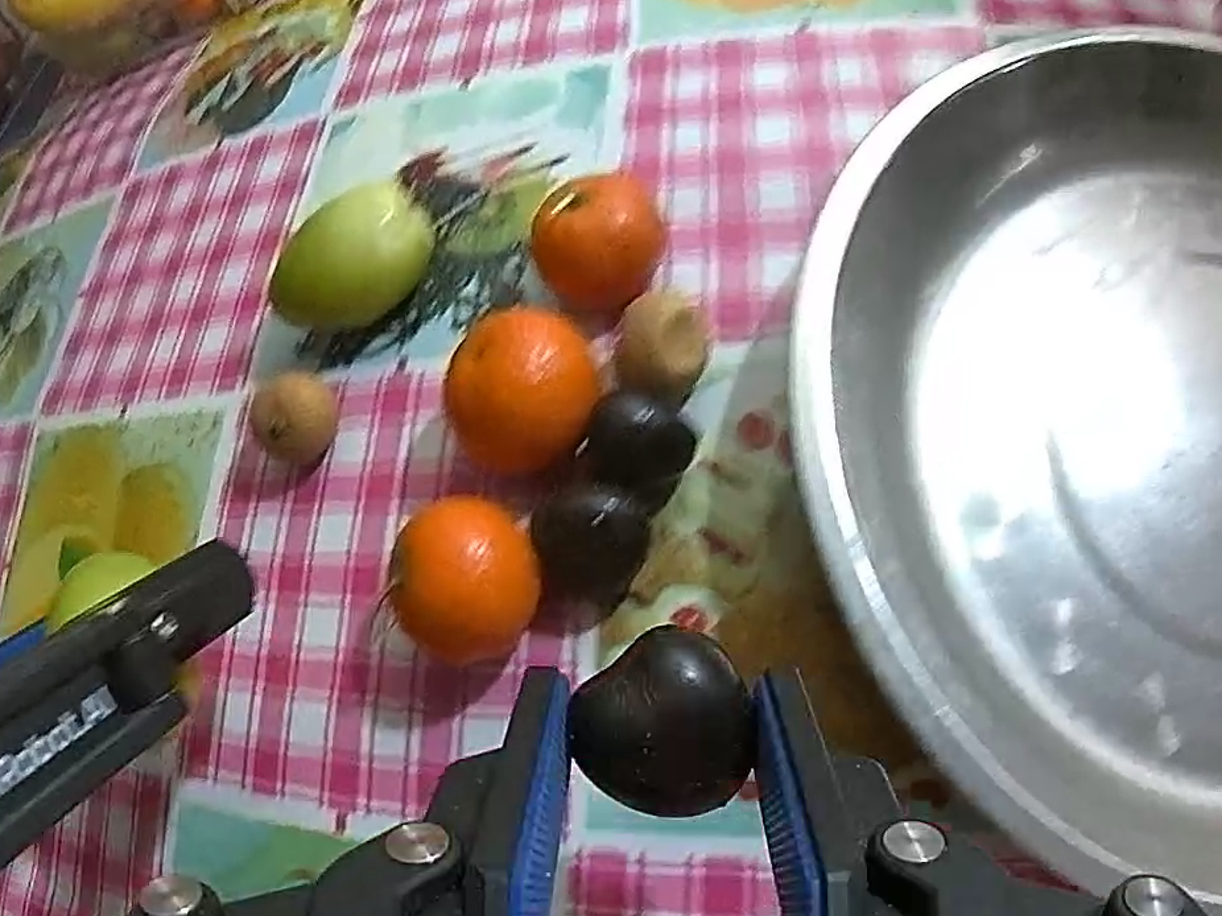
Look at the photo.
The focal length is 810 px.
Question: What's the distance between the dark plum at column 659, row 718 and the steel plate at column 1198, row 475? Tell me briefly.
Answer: About 15.1 cm, straight-line.

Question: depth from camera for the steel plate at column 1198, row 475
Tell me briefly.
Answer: It's 16.8 cm away.

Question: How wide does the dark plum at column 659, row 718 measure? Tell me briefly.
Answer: It's about 2.7 cm across.

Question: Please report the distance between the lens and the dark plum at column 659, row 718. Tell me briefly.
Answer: The depth is 10.8 cm.

